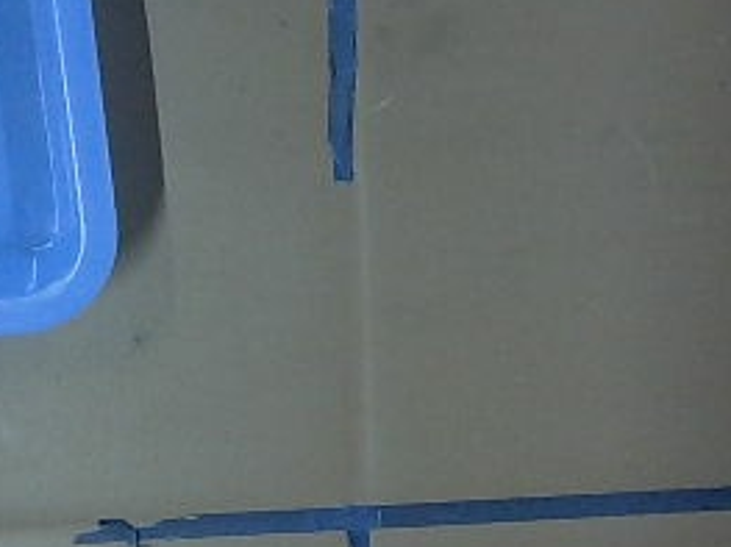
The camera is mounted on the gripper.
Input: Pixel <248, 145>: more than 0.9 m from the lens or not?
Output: No.
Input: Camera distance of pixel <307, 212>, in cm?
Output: 48.1 cm.
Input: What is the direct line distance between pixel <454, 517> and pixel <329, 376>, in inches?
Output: About 3.1 in apart.
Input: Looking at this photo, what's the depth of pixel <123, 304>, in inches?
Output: That's 19.2 in.
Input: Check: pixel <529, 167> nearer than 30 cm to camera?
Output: No.
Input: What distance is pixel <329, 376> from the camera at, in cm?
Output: About 50.0 cm from the camera.
